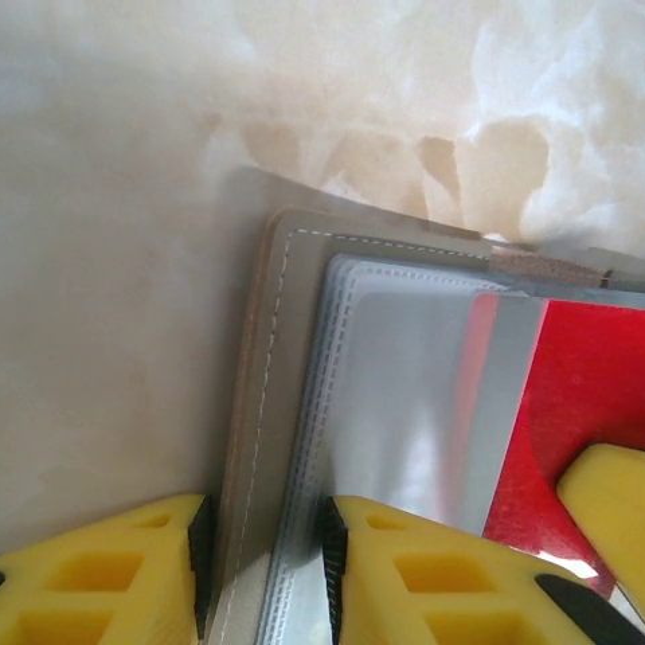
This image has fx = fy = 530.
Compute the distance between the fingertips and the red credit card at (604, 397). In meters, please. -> Roughly 0.079 m.
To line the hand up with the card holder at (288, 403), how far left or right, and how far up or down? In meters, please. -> 0.003 m to the right, then 0.022 m up.
